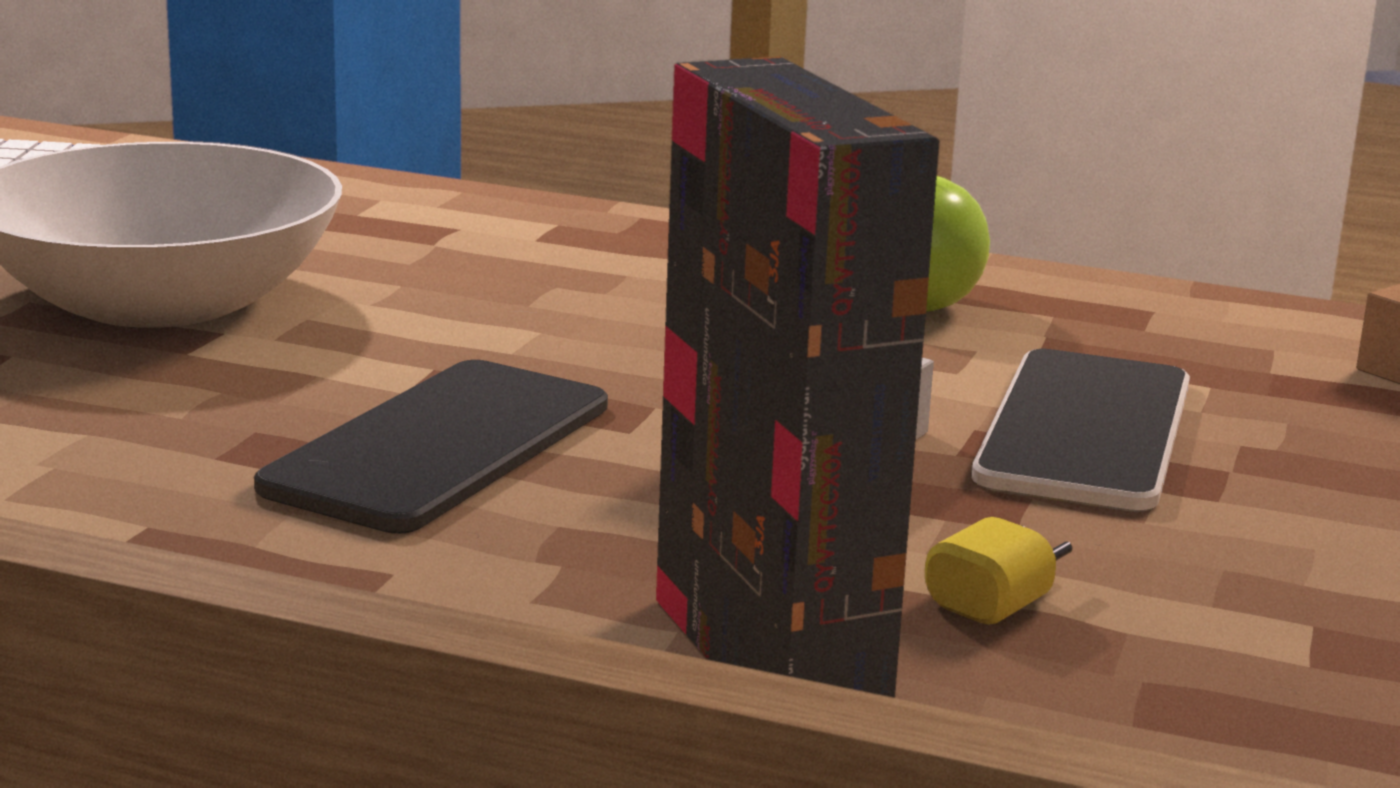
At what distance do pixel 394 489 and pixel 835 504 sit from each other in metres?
0.230

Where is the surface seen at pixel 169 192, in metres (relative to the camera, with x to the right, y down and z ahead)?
(-0.261, -0.099, 1.074)

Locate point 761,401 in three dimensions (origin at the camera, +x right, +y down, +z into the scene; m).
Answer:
(0.018, 0.002, 0.649)

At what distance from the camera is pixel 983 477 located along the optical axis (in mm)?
849

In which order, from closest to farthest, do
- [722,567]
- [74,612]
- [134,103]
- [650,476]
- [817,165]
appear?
1. [74,612]
2. [817,165]
3. [722,567]
4. [650,476]
5. [134,103]

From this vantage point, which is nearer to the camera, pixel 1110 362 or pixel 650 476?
pixel 650 476

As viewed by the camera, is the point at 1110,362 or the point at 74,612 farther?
the point at 1110,362

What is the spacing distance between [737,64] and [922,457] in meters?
0.247

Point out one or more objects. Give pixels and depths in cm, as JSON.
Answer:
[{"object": "box", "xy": [791, 370], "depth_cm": 62.7}, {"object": "phone", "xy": [430, 446], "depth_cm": 84.9}]

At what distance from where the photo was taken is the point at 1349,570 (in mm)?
795

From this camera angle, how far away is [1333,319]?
105.7 cm

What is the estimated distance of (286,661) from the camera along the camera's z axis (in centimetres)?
50.3

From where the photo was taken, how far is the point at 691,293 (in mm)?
690

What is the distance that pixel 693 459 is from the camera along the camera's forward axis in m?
0.704

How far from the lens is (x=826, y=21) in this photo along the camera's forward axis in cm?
487.4

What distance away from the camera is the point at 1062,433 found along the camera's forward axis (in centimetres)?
88.6

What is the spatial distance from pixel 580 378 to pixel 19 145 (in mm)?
426

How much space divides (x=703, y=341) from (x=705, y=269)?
24 mm
